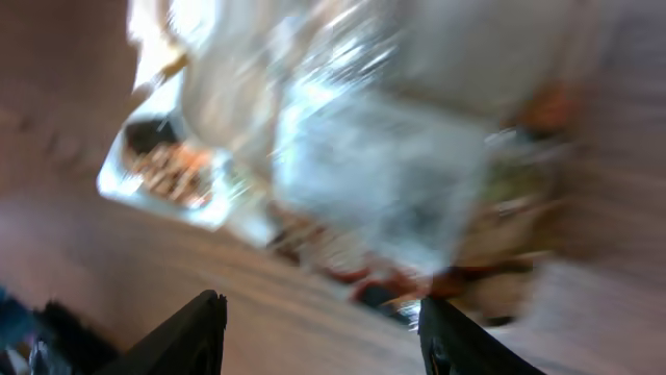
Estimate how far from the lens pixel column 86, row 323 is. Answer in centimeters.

31.4 cm

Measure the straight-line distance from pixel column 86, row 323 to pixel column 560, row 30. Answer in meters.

0.403 m

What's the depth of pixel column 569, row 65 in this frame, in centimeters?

8.2 cm

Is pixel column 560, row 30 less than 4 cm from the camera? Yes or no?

no

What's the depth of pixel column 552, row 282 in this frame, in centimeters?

10.2 cm

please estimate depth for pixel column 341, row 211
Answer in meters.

0.093 m

